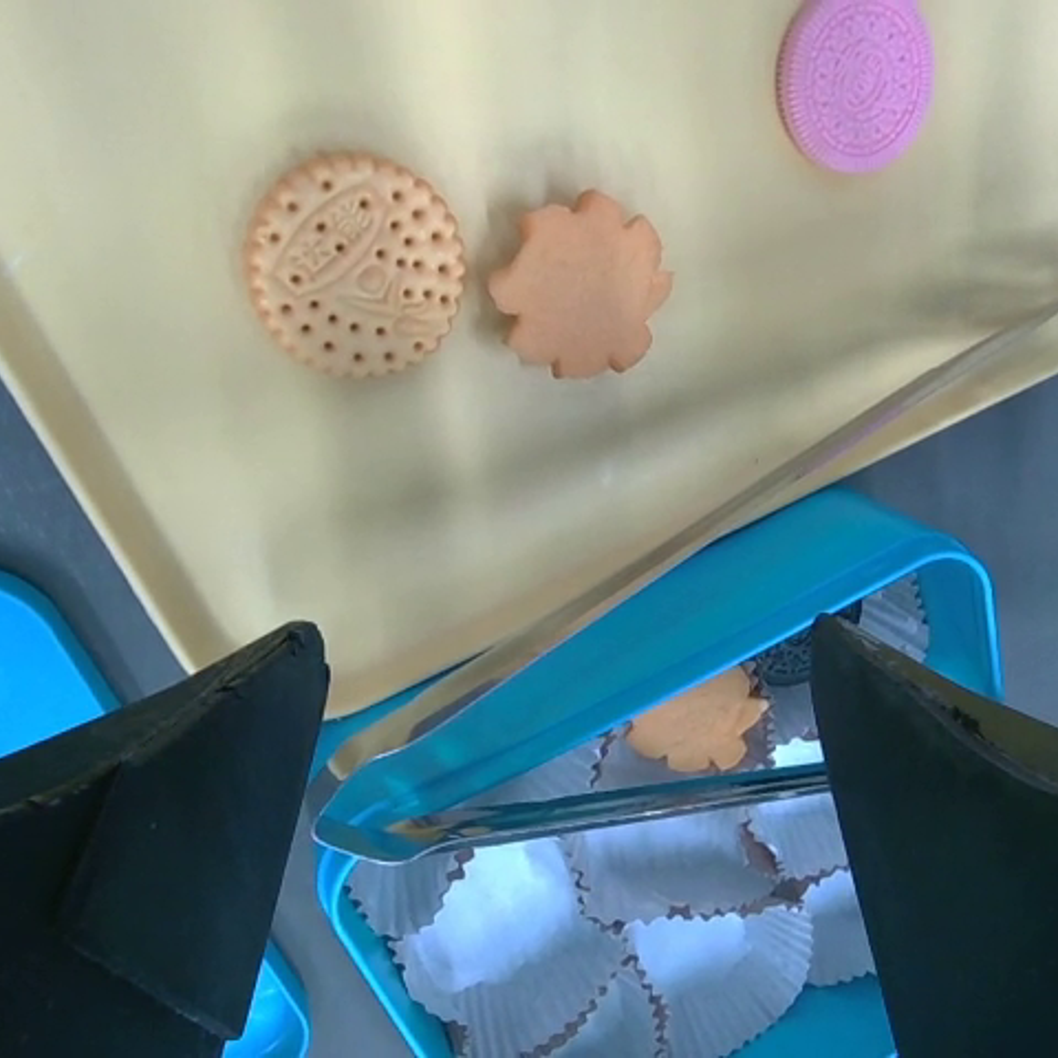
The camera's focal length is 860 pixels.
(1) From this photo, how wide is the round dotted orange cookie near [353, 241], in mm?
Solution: About 47 mm across.
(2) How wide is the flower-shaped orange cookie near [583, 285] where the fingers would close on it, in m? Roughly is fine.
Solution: Around 0.04 m, I'd say.
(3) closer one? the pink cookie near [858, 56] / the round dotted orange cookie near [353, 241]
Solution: The round dotted orange cookie is closer.
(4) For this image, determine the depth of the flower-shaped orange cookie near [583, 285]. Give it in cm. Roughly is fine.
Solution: Around 20 cm.
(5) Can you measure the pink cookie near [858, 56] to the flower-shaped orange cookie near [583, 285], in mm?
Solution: About 94 mm, straight-line.
